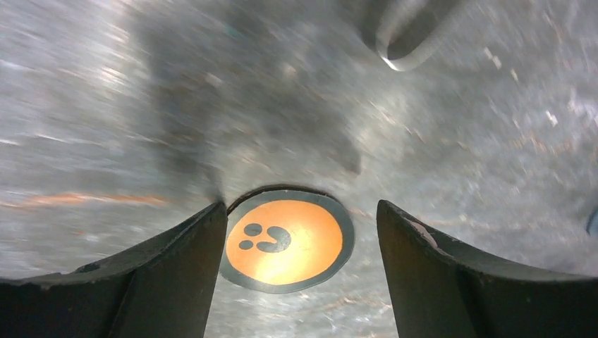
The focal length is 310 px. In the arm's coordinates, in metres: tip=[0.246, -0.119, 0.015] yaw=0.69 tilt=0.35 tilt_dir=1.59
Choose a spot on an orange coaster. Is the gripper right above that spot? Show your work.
Orange coaster: at (291, 232)
Where the gripper would land: (296, 197)
Gap right in the image: about -0.003 m
Gap up in the image: about -0.026 m
Image right, in the arm's axes = (cos(yaw), sin(yaw)) = (cos(0.69), sin(0.69)) = (0.771, 0.637)
Image up, in the arm's axes = (-sin(yaw), cos(yaw)) = (-0.637, 0.771)
Move = gap right * image right + gap up * image up = -0.003 * (0.771, 0.637) + (-0.026) * (-0.637, 0.771) = (0.014, -0.022) m
Target = tip + move = (0.246, -0.119) + (0.014, -0.022) = (0.260, -0.141) m
Distance to move = sqrt(0.014^2 + (-0.022)^2) = 0.026 m
Lined up (within 0.02 m)? 0.026 >= 0.02, so no
